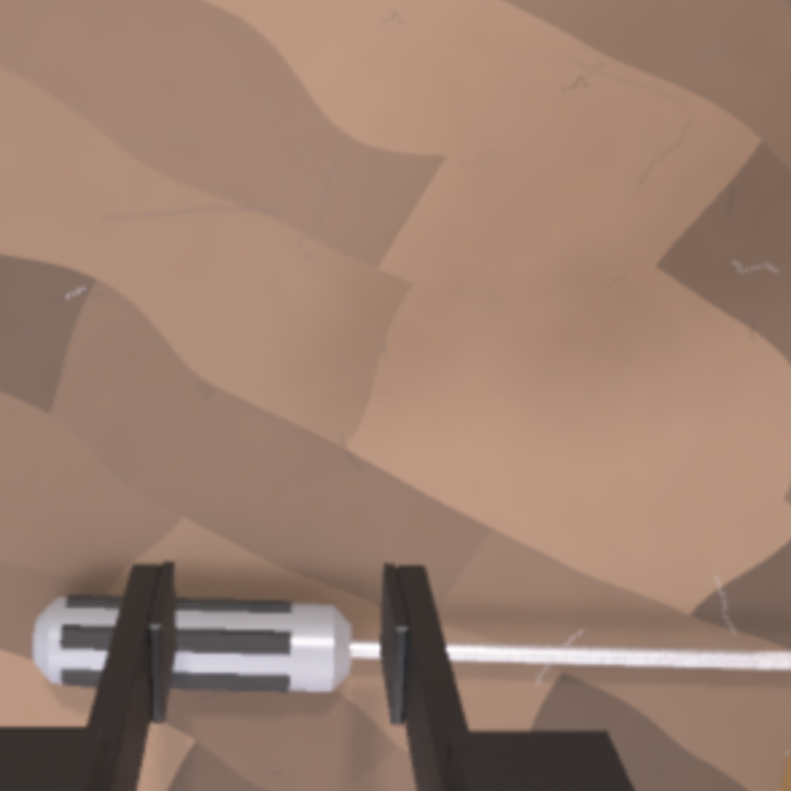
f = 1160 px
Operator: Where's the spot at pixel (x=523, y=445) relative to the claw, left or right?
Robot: Right, no doubt.
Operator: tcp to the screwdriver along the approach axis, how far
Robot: Estimated 3.3 cm.
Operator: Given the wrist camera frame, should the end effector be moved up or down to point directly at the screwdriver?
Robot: Down from the camera's view.
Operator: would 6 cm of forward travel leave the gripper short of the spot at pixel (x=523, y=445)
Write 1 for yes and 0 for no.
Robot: 0
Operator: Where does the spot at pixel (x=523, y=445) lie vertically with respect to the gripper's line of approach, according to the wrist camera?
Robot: Just 0.6 cm up.
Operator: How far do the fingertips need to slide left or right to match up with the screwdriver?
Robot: Maybe 0.4 cm to the right.
